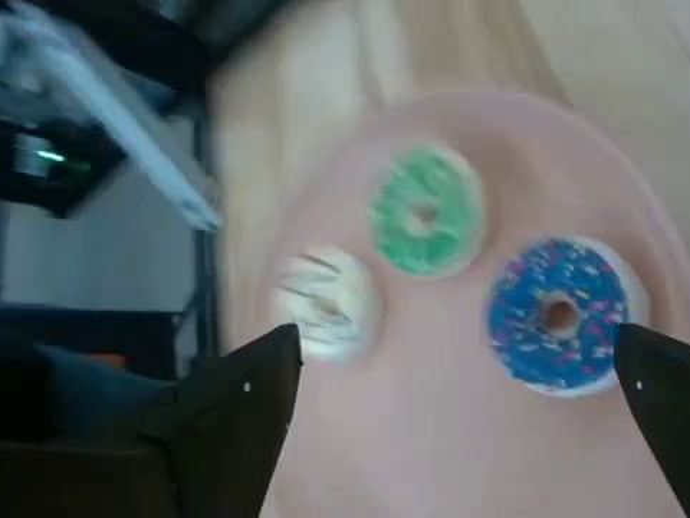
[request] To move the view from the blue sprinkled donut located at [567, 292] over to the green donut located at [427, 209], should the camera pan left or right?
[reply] Left
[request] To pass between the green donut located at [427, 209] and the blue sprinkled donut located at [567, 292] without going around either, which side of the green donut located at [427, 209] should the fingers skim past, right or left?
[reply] Right
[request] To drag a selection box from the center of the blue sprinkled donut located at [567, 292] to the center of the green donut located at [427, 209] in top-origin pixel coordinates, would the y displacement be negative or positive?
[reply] Negative
